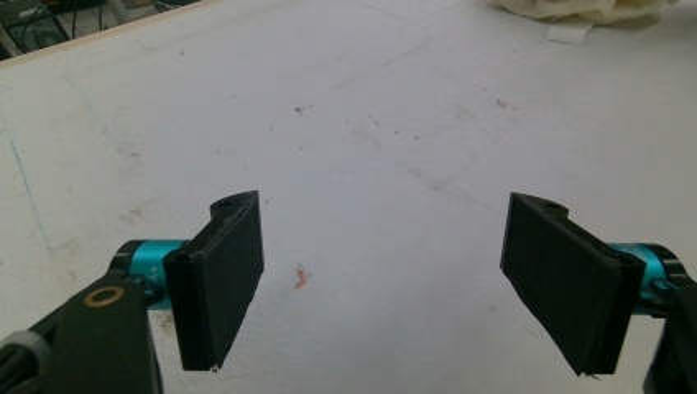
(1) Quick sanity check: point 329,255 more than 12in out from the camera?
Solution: No.
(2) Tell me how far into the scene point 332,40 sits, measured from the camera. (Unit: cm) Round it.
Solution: Around 34cm.
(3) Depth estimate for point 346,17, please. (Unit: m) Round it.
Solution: Around 0.37m.
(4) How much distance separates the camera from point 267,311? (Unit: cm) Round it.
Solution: Around 16cm.
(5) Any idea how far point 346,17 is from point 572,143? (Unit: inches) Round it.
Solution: Around 10in.
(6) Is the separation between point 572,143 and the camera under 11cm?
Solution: No.
